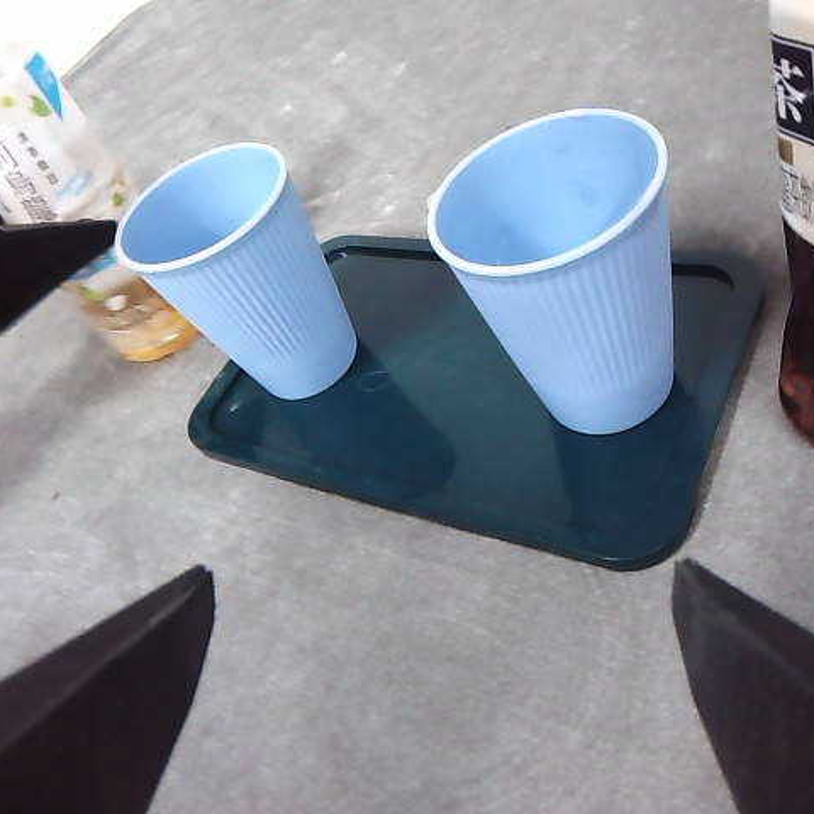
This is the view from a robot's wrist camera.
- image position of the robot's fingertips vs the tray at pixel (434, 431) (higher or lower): lower
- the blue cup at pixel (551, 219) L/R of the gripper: right
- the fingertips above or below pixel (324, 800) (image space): above
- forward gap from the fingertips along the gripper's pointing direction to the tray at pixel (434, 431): 226 millimeters
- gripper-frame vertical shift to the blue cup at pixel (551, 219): up by 29 millimeters
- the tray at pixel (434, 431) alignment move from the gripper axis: left by 4 millimeters; down by 70 millimeters
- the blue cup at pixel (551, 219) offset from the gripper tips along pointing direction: 216 millimeters
